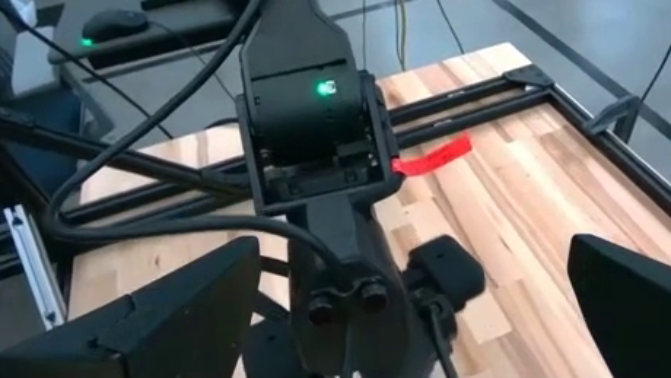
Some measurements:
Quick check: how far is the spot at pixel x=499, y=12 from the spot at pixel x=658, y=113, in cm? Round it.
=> Approx. 112 cm
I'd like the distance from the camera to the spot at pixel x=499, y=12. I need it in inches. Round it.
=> Approx. 104 in
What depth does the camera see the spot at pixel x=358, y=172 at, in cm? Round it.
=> Approx. 26 cm
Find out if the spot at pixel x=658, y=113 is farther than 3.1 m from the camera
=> No
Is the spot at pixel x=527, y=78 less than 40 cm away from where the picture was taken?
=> No
